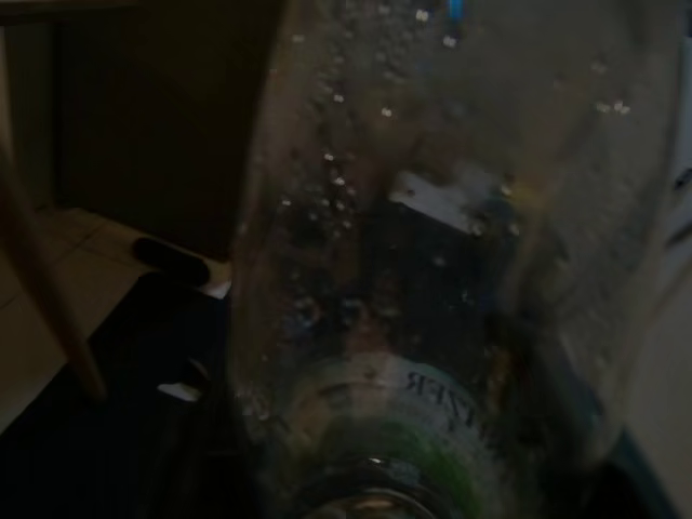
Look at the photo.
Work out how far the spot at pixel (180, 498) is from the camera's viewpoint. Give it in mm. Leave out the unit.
127
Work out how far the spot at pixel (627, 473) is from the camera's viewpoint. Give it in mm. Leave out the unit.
94
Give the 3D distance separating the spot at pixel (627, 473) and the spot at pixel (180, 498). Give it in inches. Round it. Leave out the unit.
5
